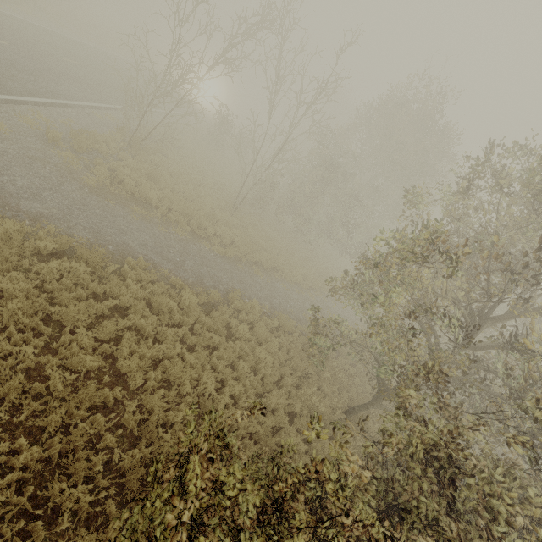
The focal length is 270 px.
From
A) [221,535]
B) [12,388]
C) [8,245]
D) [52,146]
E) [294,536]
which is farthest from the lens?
[52,146]

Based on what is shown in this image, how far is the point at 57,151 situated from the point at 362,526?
14.0 meters

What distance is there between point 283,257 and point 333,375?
803cm

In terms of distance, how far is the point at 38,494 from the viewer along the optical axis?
4547 mm

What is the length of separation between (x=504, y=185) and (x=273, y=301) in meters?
10.0

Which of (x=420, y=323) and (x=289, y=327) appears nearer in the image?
(x=420, y=323)

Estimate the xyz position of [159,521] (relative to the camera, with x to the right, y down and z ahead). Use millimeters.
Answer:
(-1152, 2588, 2803)

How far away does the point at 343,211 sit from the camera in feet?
69.1

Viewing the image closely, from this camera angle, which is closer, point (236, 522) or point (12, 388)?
point (236, 522)

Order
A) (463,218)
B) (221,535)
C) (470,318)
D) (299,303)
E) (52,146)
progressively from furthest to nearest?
(299,303) → (52,146) → (463,218) → (470,318) → (221,535)

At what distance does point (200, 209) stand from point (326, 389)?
37.4 ft

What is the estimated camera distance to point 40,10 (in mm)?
19922

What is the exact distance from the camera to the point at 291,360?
11172 mm

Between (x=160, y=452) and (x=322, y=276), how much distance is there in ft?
57.2

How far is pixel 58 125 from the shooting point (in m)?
11.7

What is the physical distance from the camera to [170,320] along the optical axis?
8.85 m

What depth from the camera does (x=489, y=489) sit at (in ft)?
13.5

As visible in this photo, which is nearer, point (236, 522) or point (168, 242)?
point (236, 522)

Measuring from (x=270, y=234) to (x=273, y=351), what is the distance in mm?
10796

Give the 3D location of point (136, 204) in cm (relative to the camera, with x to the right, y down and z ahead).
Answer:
(-591, -293, 1194)

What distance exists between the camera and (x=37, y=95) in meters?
11.9

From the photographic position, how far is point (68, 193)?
9.63m
